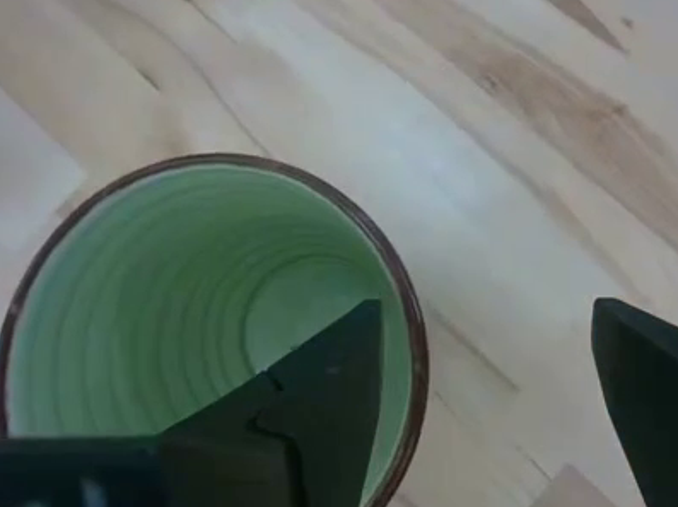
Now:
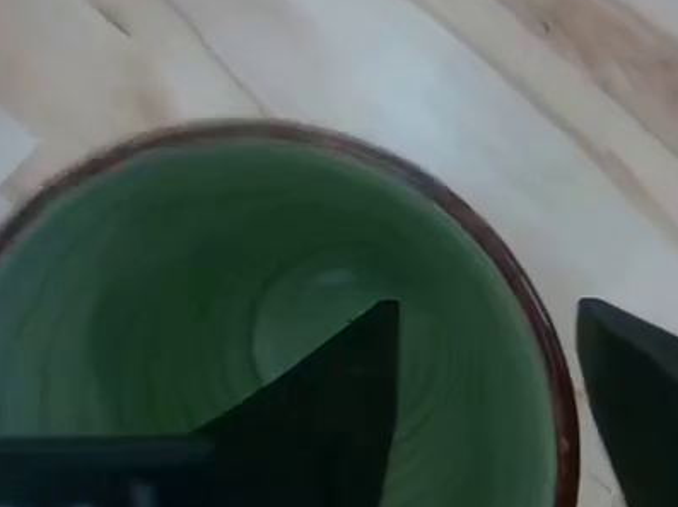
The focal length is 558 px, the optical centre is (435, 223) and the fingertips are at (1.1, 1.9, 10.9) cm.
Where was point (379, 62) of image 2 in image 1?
[360, 115]
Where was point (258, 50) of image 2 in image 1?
[263, 106]
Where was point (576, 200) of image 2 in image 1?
[517, 226]
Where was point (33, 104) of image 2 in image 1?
[83, 142]
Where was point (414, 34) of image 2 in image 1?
[387, 92]
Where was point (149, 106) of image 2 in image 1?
[173, 147]
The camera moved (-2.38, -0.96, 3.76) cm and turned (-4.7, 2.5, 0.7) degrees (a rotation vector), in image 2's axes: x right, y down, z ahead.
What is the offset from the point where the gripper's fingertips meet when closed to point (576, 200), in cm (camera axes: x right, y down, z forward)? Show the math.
Match in image 1: (517, 226)
Lens distortion: small
With the camera's turn undone = (517, 226) rotated by (4.7, -2.5, -0.7) degrees = (492, 179)
Disparity in x = 492 - 576 = -84 px
Pixels from centre = 492 - 435 = 57 px
Depth = (focal length * move right - pixels from centre * move ahead) / disparity = (558 * (-2.38) - 57 * 3.76) / (-84) = (-1328.04 - 214.32) / (-84) = -1542.36 / (-84) = 18.4 cm
Right of the camera = (x - centre x) * depth / focal length = (576 - 435) * 18.4 / 558 = 4.6 cm
Down from the camera = (y - centre y) * depth / focal length = (200 - 223) * 18.4 / 558 = -0.8 cm
Offset = (right, down, depth) - fingertips = (4.6, -0.8, 18.4) - (1.1, 1.9, 10.9) = (3.5, -2.7, 7.5) cm
Between the fingers? no
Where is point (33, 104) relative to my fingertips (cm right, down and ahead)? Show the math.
Match in image 1: (83, 142)
Lens distortion: small
With the camera's turn undone = (83, 142) rotated by (4.7, -2.5, -0.7) degrees = (41, 96)
Disparity in x = 41 - 33 = 8 px, too small to triangulate
Depth: about 17.8 cm
Right of the camera: about -13.0 cm
Down from the camera: about -3.8 cm
Offset = (right, down, depth) - fingertips = (-13.0, -3.8, 17.8) - (1.1, 1.9, 10.9) = (-14.1, -5.7, 6.9) cm
Between the fingers? no
